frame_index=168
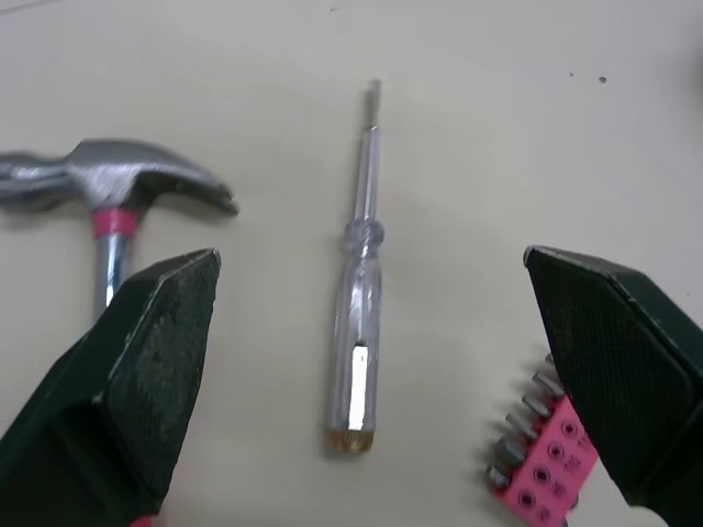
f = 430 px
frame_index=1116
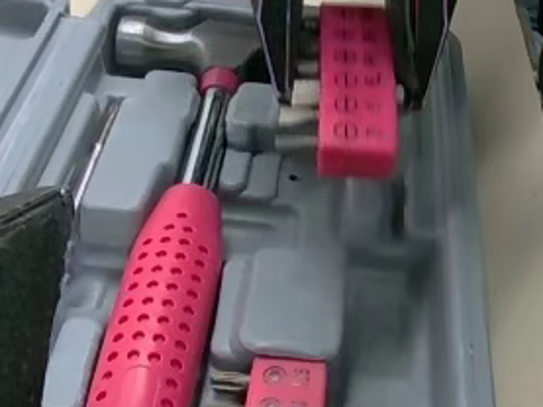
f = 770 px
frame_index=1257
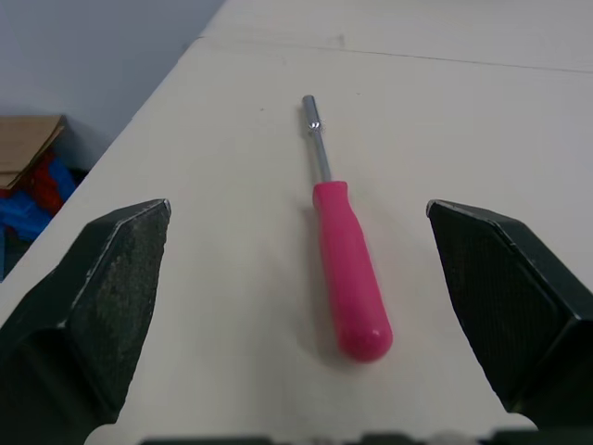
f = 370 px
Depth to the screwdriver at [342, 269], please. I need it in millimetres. 162 mm
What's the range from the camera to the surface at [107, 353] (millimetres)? 64 mm
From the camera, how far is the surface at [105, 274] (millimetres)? 64 mm
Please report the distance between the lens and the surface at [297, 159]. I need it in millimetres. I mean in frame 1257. 237 mm
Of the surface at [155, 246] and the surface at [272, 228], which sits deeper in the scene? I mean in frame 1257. the surface at [272, 228]
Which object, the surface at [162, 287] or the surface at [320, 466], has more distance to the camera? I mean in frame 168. the surface at [320, 466]
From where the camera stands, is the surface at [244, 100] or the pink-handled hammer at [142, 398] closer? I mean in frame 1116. the pink-handled hammer at [142, 398]
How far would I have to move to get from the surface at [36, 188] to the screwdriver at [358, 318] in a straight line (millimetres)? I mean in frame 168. 119 mm
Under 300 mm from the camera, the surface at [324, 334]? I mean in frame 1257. yes
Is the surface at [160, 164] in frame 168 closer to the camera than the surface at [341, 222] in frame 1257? yes
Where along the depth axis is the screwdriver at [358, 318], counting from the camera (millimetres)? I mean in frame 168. 145 mm
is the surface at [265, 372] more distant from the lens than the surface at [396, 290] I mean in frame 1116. no
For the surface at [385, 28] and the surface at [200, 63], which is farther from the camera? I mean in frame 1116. the surface at [200, 63]
